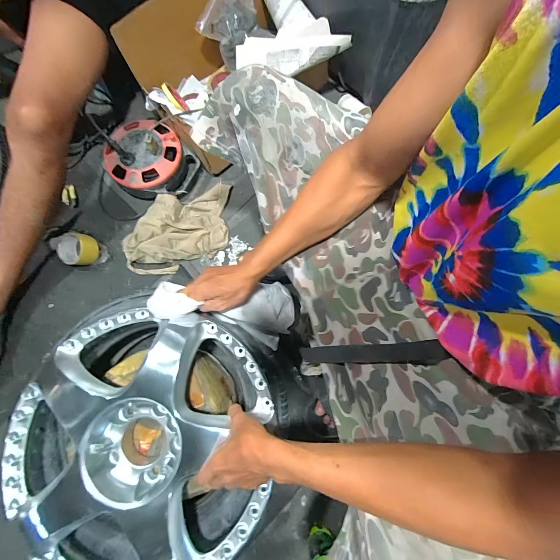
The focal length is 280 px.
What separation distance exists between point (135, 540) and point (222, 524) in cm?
13.9

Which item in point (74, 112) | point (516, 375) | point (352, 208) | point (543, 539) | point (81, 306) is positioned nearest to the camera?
point (543, 539)

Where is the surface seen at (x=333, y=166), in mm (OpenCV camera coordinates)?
(69, -146, 356)

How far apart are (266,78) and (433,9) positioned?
45.0 cm

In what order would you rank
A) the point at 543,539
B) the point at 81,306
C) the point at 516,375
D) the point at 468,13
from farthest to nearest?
the point at 81,306, the point at 516,375, the point at 543,539, the point at 468,13

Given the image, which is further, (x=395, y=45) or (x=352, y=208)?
(x=395, y=45)

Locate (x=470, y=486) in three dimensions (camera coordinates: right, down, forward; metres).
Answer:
(0.164, 0.178, 0.239)

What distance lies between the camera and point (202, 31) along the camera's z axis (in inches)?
27.03

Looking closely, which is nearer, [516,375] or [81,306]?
[516,375]

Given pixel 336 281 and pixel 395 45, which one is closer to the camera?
pixel 336 281

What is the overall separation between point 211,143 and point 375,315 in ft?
1.217

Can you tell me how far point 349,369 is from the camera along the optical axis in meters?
0.373

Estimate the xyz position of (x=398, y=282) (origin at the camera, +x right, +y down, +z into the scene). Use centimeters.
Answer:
(16.0, 0.3, 37.3)

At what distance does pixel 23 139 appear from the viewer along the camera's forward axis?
1.824 ft

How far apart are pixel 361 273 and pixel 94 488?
50.2 cm

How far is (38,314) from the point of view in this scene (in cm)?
74.6

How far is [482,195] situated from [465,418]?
0.257 metres

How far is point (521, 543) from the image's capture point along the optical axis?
0.679 feet

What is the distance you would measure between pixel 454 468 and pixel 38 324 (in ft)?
3.102

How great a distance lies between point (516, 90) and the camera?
0.178 meters

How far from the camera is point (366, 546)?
0.286 meters

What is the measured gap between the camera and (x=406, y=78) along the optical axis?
25.2cm

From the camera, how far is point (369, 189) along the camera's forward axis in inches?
14.11
